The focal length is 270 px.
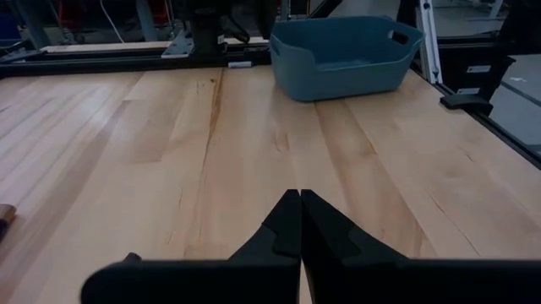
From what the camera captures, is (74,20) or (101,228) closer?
(101,228)

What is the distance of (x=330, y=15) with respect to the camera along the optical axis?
1.553 ft

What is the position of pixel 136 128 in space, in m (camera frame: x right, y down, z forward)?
(-0.171, -0.032, 0.342)

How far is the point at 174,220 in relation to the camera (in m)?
0.227

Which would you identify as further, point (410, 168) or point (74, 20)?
point (74, 20)

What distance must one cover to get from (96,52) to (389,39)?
0.530 metres

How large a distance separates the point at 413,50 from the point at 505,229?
243 millimetres

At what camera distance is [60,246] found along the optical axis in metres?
0.209

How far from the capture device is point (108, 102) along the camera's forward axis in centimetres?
40.1

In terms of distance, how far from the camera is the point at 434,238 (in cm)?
20.9

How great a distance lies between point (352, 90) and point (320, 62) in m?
0.116

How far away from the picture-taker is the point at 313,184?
25.8cm

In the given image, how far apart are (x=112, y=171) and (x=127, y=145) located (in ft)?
0.145

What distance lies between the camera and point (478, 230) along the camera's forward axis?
0.214 metres

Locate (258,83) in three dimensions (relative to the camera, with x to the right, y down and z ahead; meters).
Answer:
(-0.023, -0.115, 0.442)

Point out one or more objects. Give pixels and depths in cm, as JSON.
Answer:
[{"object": "blue bin", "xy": [342, 54], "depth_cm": 45.7}]

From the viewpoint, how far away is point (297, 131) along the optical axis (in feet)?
1.084
